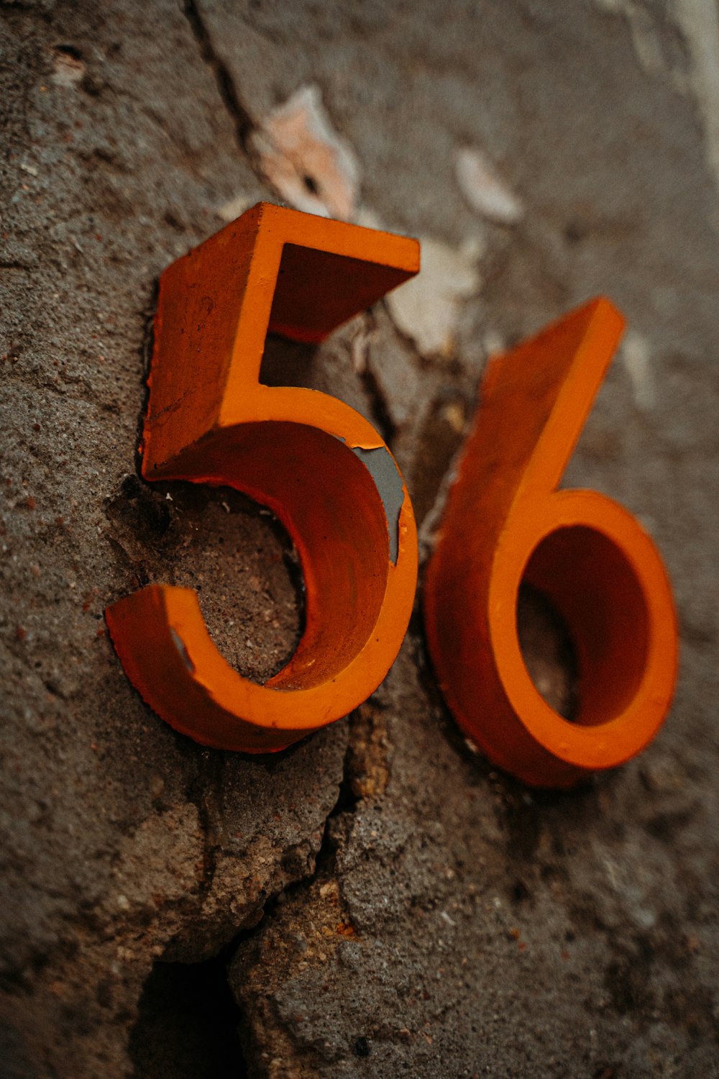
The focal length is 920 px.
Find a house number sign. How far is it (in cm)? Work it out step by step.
Location: (378, 518)
Opposite edges: (159, 298), (641, 747)
Size in the image = √((641 - 159)² + (747 - 298)²) = 659 px
True size ≈ 15.5 cm
Depth = focal length · true size / size in the image = 920 · 15.5 / 659 = 21.6 cm
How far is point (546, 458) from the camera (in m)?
0.232
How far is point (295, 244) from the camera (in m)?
0.196
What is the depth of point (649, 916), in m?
0.256
